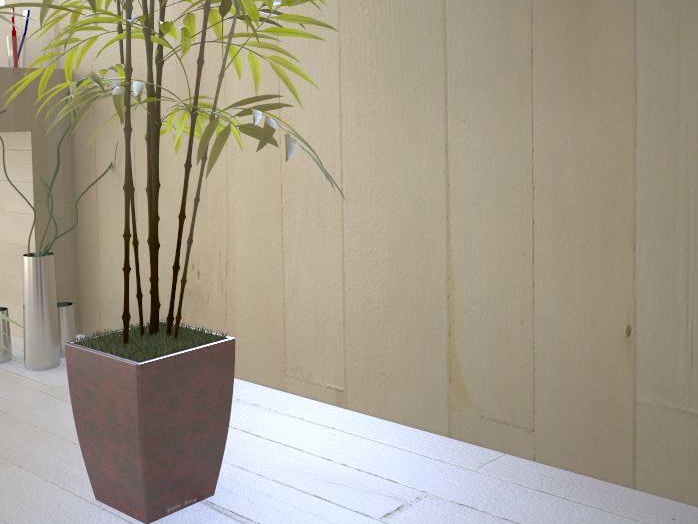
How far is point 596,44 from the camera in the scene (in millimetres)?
1472

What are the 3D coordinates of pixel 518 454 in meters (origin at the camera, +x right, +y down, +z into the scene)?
(0.31, 0.35, 1.69)

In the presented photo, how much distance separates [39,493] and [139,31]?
0.80 m

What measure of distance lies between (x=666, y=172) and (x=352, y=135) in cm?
65

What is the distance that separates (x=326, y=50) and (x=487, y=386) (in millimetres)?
757

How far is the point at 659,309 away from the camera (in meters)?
1.48

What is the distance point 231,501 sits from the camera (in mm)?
1504

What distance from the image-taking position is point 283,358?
2059 millimetres

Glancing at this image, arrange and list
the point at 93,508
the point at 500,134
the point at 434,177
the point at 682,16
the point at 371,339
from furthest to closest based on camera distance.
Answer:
the point at 371,339 > the point at 434,177 > the point at 500,134 > the point at 93,508 > the point at 682,16

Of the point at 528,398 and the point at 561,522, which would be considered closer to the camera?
the point at 561,522

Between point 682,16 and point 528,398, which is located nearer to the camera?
point 682,16

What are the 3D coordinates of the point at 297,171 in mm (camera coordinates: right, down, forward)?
(-114, -200, 1950)

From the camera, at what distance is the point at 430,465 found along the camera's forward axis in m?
1.65

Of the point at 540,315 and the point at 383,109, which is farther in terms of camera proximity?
the point at 383,109

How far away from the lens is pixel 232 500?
1.51 m

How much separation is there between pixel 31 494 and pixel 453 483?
72 centimetres

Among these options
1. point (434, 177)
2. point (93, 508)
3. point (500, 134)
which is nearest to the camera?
point (93, 508)

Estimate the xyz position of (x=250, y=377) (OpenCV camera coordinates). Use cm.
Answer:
(-24, 27, 214)

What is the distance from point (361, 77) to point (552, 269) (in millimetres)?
553

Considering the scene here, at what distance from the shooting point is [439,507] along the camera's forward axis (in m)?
1.48

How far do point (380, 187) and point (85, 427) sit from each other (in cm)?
73

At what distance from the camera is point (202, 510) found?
147 centimetres

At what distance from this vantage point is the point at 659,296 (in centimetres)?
148
